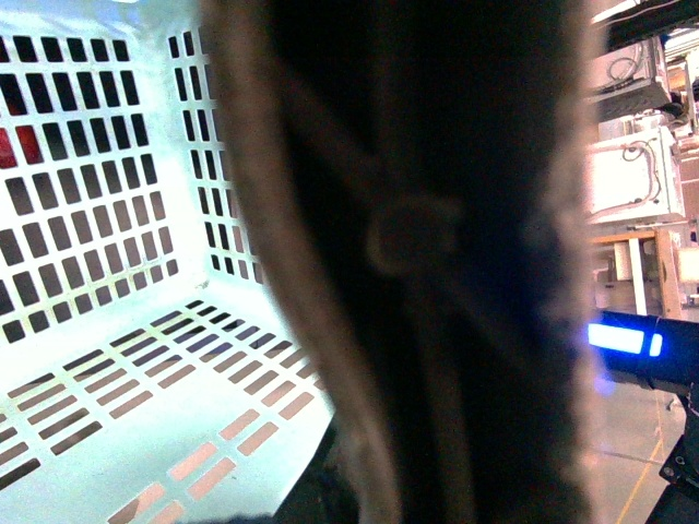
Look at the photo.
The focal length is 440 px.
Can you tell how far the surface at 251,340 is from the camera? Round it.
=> It's roughly 29 centimeters from the lens.
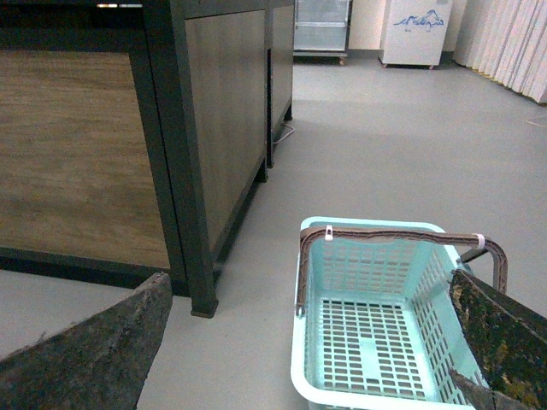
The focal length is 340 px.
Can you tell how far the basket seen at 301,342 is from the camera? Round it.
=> It's roughly 46 centimeters from the lens.
